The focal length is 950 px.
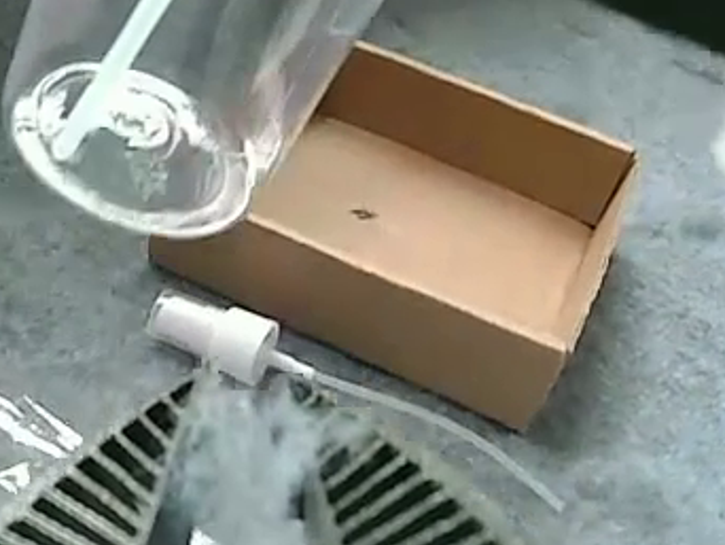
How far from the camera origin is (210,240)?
0.328 metres

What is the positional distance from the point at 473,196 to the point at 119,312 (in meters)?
0.183

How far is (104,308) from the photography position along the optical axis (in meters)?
0.349

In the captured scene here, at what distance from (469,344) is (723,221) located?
0.256 m

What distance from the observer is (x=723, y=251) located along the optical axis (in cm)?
49.2

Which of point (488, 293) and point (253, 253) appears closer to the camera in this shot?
point (253, 253)

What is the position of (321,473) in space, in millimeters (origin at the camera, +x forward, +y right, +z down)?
(114, -5, 24)

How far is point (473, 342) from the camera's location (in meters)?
0.314

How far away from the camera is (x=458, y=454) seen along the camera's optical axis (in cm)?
33.5

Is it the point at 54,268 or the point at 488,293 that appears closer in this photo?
the point at 54,268

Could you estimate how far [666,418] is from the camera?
15.02 inches

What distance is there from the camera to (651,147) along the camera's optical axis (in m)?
0.567

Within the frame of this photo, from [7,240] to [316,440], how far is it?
0.283m

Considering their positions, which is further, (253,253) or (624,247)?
(624,247)

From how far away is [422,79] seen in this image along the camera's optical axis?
0.436 m

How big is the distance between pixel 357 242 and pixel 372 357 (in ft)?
0.316

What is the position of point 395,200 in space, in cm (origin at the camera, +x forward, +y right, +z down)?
(44.8, 1.5, -3.4)

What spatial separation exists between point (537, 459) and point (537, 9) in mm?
448

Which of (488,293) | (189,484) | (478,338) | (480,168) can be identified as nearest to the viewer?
(189,484)

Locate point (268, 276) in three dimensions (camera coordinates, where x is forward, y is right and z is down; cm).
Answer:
(32.7, -3.2, 0.1)

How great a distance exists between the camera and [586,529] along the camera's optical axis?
32.7cm

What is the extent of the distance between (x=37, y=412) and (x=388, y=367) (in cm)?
11.8

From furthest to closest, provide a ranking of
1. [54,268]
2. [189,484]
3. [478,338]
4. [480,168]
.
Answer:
[480,168] > [54,268] > [478,338] > [189,484]
